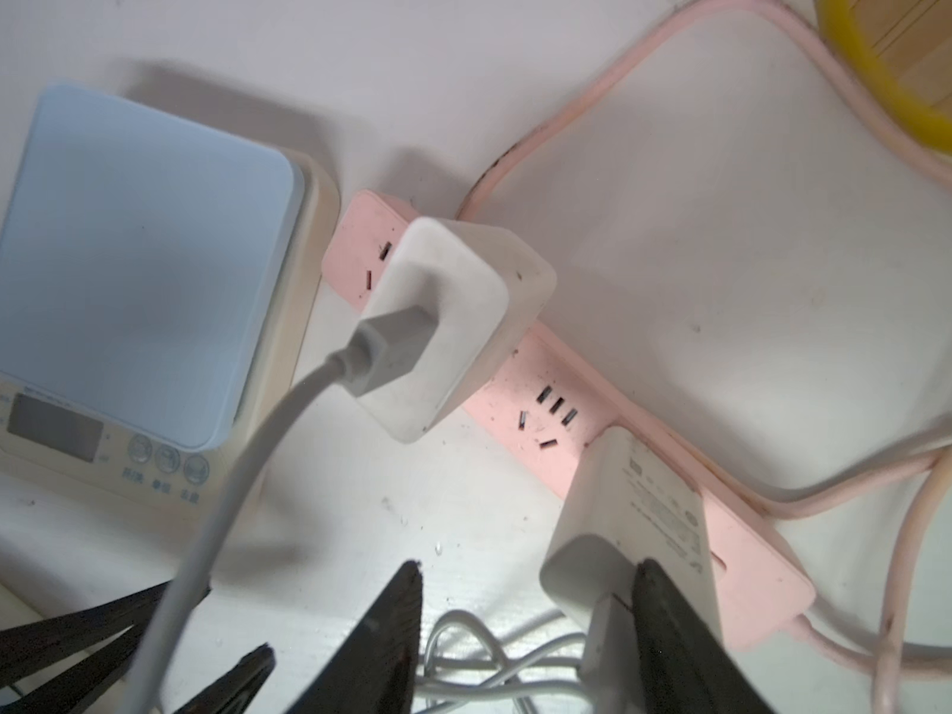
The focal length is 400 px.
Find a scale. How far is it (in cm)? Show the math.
Position in the image: (120, 417)
Edges: (90, 502), (198, 125)
Size in pixels = sqrt((198 - 90)^2 + (502 - 125)^2) = 392 px
True size ≈ 16.5 cm
Distance from the camera = focal length * true size / size in pixels = 400 * 16.5 / 392 = 16.8 cm
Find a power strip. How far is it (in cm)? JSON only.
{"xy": [548, 403], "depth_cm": 14.8}
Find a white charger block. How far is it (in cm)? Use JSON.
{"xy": [465, 271], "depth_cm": 9.8}
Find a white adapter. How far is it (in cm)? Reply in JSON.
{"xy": [632, 516], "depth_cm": 10.6}
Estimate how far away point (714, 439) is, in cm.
17.6
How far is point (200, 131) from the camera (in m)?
0.16
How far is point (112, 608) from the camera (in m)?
0.15
